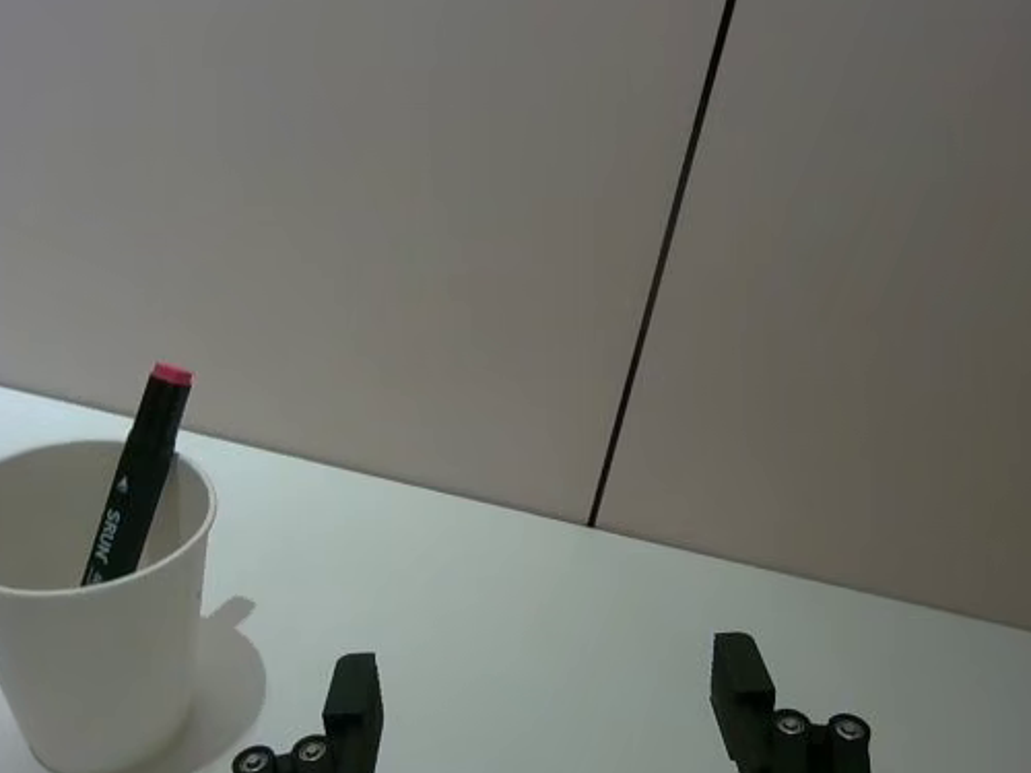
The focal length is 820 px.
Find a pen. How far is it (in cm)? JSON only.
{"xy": [135, 475], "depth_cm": 30.6}
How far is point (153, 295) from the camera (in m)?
0.484
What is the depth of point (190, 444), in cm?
52.0
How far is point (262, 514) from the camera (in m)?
0.474
